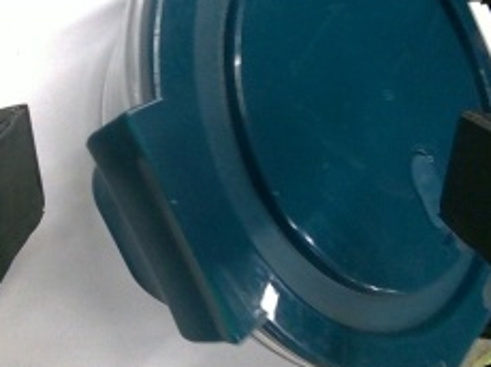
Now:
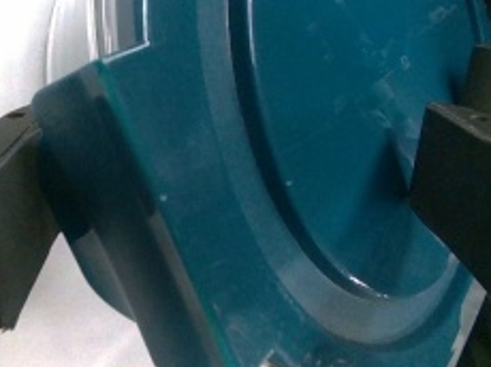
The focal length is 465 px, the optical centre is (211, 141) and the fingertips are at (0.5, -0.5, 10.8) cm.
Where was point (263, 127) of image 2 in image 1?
[253, 157]
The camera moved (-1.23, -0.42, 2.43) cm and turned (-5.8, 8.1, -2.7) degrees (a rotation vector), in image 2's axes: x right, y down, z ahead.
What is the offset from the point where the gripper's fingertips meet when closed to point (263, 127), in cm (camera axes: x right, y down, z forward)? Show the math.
Same point in image 1: (253, 157)
Lens distortion: small
Corrected for the turn = (253, 157) rotated by (5.8, -8.1, 2.7) degrees = (187, 110)
Parallax in x = 187 - 263 = -76 px
Pixels from centre = 187 - 211 = -24 px
Depth = (focal length · move right - pixels from centre · move ahead) / parallax = (465 · (-1.23) - (-24) · 2.43) / (-76) = (-571.95 - (-58.32)) / (-76) = -513.63 / (-76) = 6.8 cm
Right of the camera = (x - centre x) · depth / focal length = (263 - 211) · 6.8 / 465 = 0.8 cm
Down from the camera = (y - centre y) · depth / focal length = (127 - 141) · 6.8 / 465 = -0.2 cm
Offset = (right, down, depth) - fingertips = (0.8, -0.2, 6.8) - (0.5, -0.5, 10.8) = (0.3, 0.3, -4.0) cm
Between the fingers? maybe
